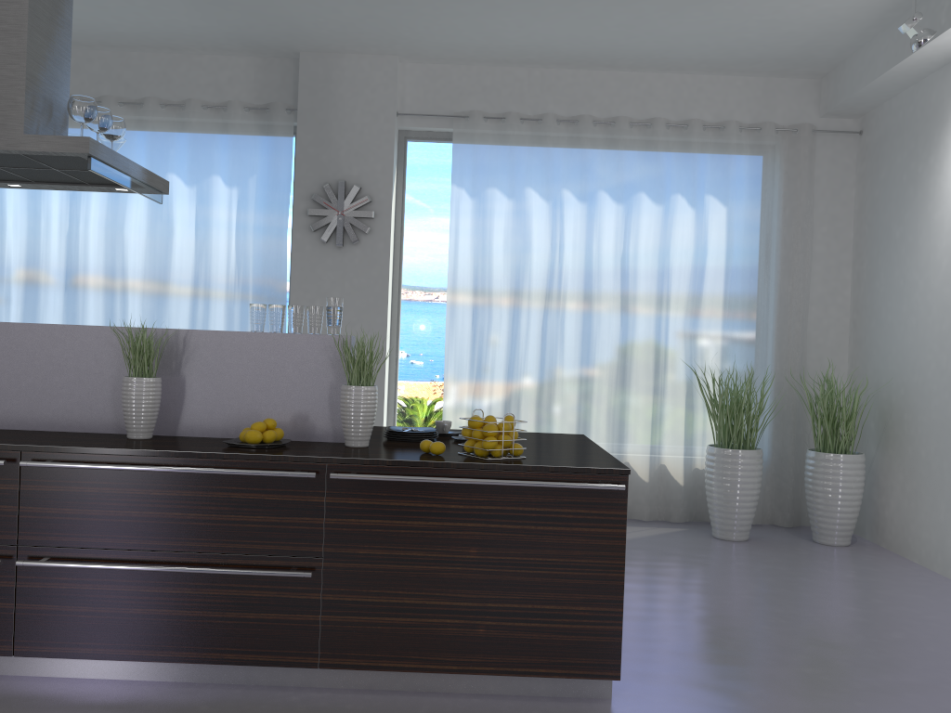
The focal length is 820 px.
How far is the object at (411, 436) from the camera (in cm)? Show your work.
Edge pixels: (384, 436), (438, 437)
Real size ≈ 23.7 cm
Size in pixels = √((438 − 384)² + (437 − 436)²) = 54 px
Depth = focal length × real size / size in pixels = 820 × 23.7 / 54 = 359.9 cm
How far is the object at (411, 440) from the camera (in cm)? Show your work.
Edge pixels: (385, 440), (437, 437)
Real size ≈ 23.3 cm
Size in pixels = √((437 − 385)² + (440 − 437)²) = 52 px
Depth = focal length × real size / size in pixels = 820 × 23.3 / 52 = 367.4 cm
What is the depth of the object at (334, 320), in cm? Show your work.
Edge pixels: (334, 305), (333, 335)
Real size ≈ 12.5 cm
Size in pixels = √((334 − 333)² + (335 − 305)²) = 30 px
Depth = focal length × real size / size in pixels = 820 × 12.5 / 30 = 341.7 cm
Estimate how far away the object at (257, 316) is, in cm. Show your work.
Edge pixels: (258, 303), (258, 332)
Real size ≈ 12.2 cm
Size in pixels = 332 − 303 = 29 px
Depth = focal length × real size / size in pixels = 820 × 12.2 / 29 = 345.0 cm
